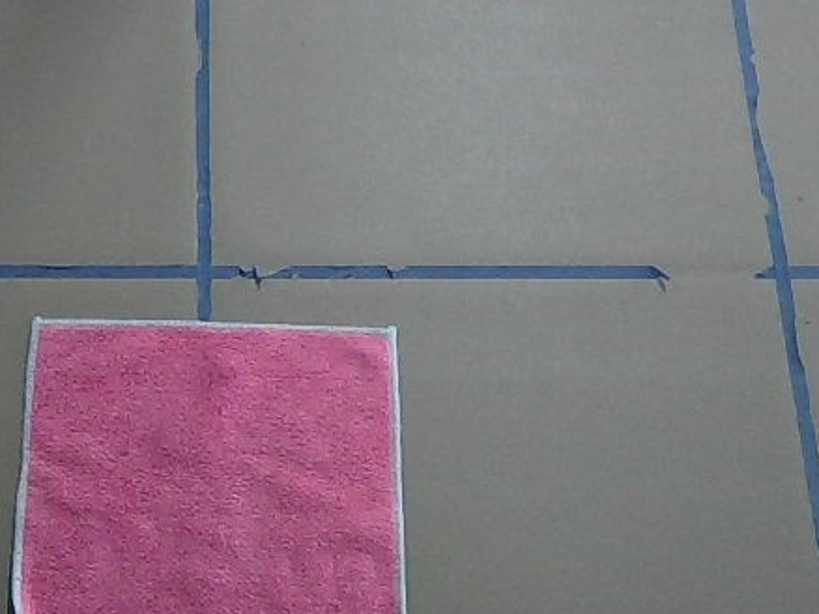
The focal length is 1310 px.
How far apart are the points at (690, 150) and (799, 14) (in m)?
0.152
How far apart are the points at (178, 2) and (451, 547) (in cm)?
45.7
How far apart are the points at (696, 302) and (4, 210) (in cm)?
48.1
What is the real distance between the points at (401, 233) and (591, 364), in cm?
15.7
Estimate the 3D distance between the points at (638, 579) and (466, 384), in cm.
16.5
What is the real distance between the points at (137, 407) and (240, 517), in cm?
10.2
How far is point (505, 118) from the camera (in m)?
0.941
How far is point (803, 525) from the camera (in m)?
0.836
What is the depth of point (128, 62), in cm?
95.9
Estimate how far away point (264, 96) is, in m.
0.947
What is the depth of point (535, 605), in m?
0.818
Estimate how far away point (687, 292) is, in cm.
89.6
